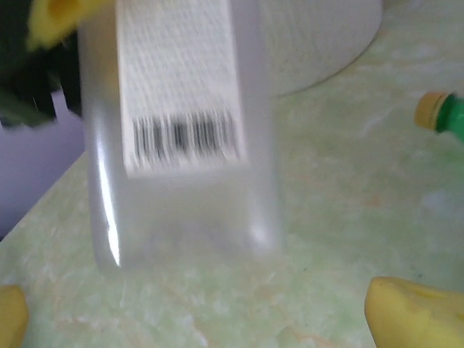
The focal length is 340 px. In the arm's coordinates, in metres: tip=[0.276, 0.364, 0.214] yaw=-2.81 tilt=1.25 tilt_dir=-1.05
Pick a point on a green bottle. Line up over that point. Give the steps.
Green bottle: at (450, 121)
Spot straight below the gripper: below the image
Offset right in the image ≈ 0.133 m
Offset up in the image ≈ 0.155 m
Image right, in the arm's axes = (cos(yaw), sin(yaw)) = (cos(-2.81), sin(-2.81)) = (-0.946, -0.326)
Image up, in the arm's axes = (-sin(yaw), cos(yaw)) = (0.326, -0.946)
Move = offset right × image right + offset up × image up = 0.133 × (-0.946, -0.326) + 0.155 × (0.326, -0.946) = (-0.075, -0.190) m
Target = tip + move = (0.276, 0.364) + (-0.075, -0.190) = (0.201, 0.174) m
Length of the move = √((-0.075)² + (-0.190)²) = 0.204 m
Lined up before the move (within 0.02 m)? 0.204 ≥ 0.02, so no
